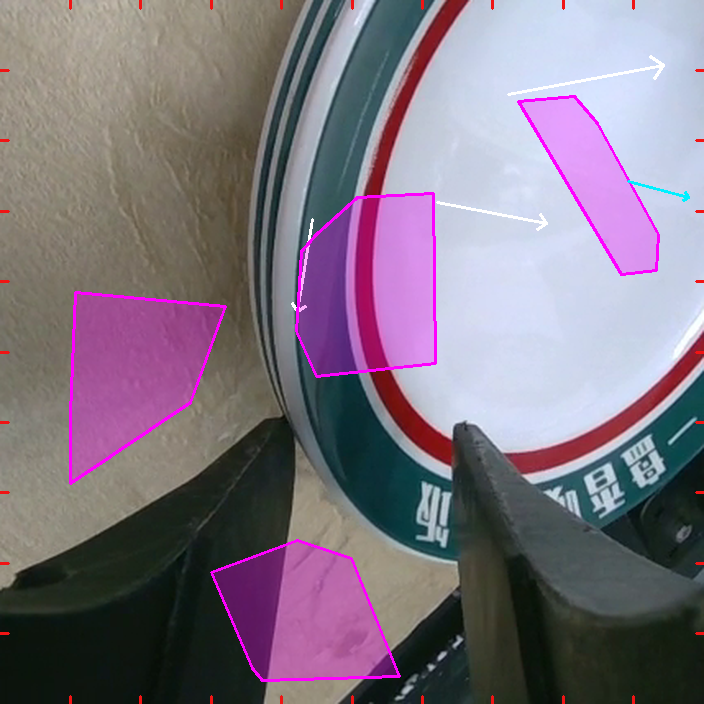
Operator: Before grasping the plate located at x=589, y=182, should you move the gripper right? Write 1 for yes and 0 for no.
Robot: 1
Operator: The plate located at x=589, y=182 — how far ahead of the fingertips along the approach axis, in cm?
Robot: 6.9 centimetres.
